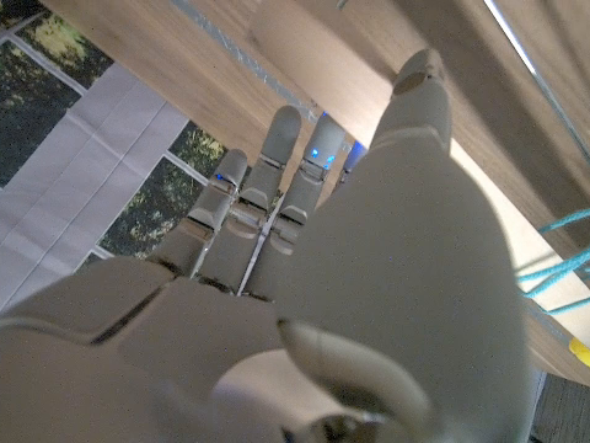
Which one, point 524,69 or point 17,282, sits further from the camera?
point 17,282

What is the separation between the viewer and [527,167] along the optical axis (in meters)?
0.244

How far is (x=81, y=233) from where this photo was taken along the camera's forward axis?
1.478 ft

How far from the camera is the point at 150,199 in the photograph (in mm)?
496

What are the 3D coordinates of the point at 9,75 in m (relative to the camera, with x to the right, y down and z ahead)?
(-0.453, -0.213, 0.435)

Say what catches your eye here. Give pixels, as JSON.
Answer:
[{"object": "rod", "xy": [558, 278]}]

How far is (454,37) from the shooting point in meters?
0.193

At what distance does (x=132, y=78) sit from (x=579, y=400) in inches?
87.45

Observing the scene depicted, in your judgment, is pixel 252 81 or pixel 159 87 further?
pixel 159 87

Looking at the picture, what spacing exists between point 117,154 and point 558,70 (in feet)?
1.871

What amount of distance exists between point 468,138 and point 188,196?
0.451 metres

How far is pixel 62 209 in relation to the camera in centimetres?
44.5

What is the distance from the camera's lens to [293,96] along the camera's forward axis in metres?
0.328

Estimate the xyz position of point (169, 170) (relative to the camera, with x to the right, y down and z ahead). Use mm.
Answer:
(-237, -88, 514)

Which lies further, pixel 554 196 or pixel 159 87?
pixel 159 87

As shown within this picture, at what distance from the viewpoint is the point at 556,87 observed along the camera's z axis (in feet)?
0.612

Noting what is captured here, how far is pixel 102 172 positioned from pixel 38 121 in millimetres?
114

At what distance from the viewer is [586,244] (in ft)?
0.919
